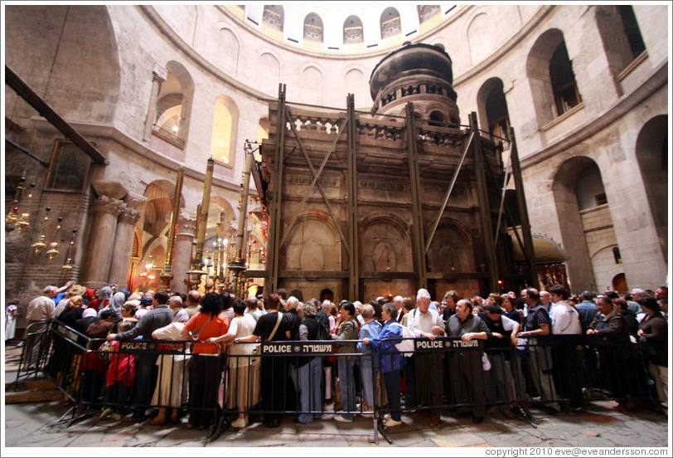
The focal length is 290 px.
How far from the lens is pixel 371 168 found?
10539 mm

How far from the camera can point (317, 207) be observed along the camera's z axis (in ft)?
32.3

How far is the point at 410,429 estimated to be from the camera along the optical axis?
4207 millimetres

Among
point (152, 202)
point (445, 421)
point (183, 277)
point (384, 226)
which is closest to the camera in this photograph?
point (445, 421)

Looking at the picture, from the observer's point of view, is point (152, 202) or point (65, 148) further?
point (152, 202)

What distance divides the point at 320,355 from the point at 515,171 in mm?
12229

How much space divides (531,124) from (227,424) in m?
21.3

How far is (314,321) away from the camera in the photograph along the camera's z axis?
16.2 feet

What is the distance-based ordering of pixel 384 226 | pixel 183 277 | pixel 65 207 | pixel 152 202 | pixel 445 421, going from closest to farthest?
pixel 445 421 < pixel 384 226 < pixel 65 207 < pixel 183 277 < pixel 152 202

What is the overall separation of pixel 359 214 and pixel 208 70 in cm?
1841

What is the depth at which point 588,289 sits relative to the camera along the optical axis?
50.6 ft

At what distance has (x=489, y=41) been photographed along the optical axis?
71.9ft

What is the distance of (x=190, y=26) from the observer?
2045cm

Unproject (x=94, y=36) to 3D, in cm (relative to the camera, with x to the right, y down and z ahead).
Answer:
(-1172, -927, 1417)

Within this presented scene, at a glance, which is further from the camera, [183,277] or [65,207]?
[183,277]

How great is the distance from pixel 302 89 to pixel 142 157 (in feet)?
54.7

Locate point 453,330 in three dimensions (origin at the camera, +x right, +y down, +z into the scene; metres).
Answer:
(1.93, 1.67, 4.83)

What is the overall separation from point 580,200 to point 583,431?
17408mm

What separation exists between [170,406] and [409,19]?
34.9 m

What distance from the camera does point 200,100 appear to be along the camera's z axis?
66.7 feet

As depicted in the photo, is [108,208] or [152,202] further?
[152,202]

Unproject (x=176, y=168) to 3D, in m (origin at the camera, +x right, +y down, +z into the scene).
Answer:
(-9.65, -3.63, 17.73)

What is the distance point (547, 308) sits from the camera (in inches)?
217
